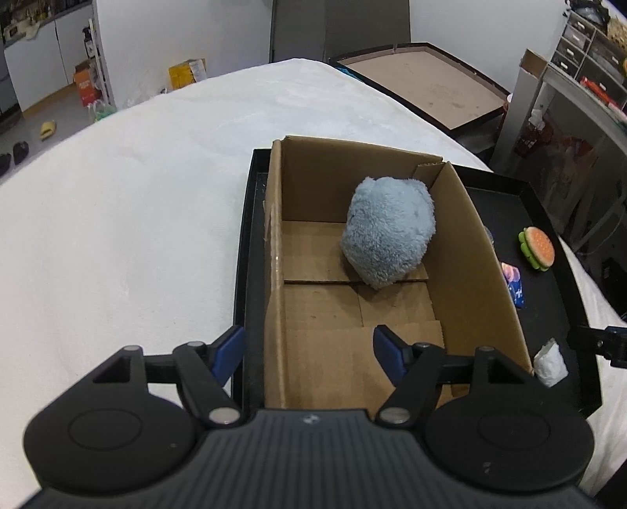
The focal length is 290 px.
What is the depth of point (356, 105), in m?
0.458
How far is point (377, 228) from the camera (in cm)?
19.8
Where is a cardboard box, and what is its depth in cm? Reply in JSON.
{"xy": [453, 303], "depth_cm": 21.7}
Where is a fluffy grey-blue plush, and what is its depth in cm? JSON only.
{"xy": [390, 223], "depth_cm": 19.6}
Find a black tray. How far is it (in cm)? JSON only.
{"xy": [508, 205], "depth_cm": 35.4}
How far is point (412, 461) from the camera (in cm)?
4.4
